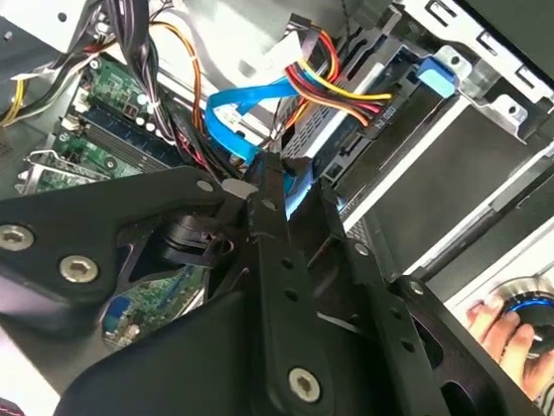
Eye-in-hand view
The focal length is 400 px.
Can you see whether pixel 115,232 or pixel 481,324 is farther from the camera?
Pixel 481,324
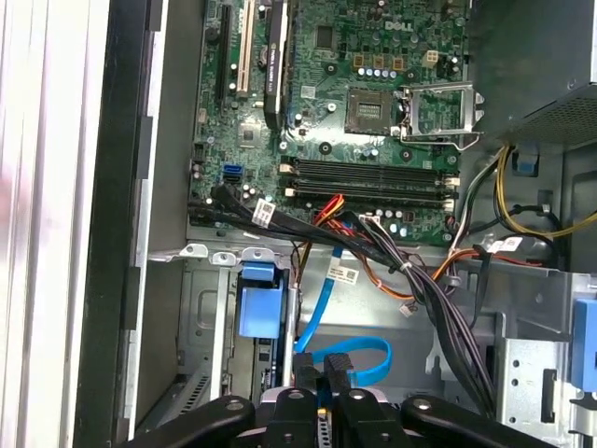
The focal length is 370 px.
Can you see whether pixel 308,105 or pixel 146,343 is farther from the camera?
Pixel 308,105
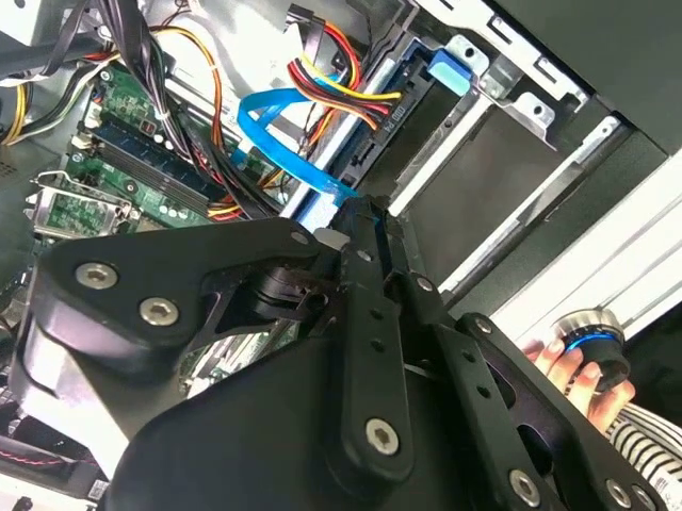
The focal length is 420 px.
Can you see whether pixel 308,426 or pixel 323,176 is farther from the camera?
Pixel 323,176
